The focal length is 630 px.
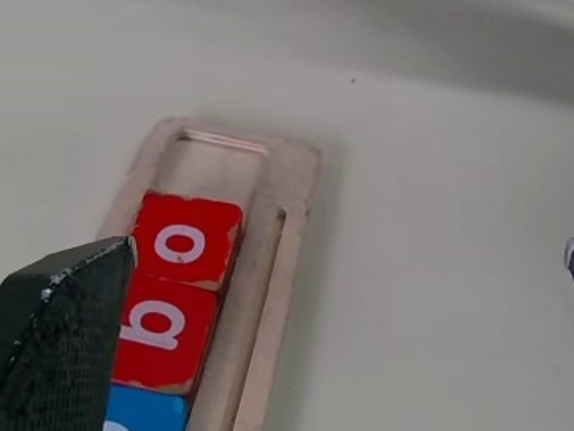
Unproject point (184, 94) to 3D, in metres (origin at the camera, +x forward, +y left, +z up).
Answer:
(0.228, 0.037, 0.044)

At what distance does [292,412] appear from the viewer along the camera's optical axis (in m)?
0.16

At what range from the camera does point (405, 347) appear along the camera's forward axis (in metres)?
0.18

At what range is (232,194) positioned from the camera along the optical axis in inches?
7.94

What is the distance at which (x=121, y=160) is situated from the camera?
206 mm

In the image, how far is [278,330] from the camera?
6.76 inches

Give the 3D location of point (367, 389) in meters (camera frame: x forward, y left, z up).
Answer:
(0.167, -0.022, -0.047)

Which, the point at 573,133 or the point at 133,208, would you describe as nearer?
the point at 133,208

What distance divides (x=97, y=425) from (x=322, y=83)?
0.589ft

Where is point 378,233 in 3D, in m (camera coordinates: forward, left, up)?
(0.198, -0.029, -0.006)

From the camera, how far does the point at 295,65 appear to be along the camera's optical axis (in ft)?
0.81

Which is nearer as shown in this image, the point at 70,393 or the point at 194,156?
the point at 70,393

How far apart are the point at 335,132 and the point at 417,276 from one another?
6.3 centimetres

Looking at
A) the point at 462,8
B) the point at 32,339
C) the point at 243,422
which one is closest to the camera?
the point at 32,339

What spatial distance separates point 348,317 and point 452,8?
17.2cm

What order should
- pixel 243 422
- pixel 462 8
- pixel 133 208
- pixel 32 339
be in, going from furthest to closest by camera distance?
1. pixel 462 8
2. pixel 133 208
3. pixel 243 422
4. pixel 32 339

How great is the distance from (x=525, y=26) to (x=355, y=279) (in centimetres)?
16.8

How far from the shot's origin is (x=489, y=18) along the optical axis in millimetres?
283

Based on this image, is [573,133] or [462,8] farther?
[462,8]

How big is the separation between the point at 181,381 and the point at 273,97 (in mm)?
118

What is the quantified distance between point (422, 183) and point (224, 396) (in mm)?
101

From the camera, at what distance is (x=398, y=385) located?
16.9 cm

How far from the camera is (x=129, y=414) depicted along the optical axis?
147 mm
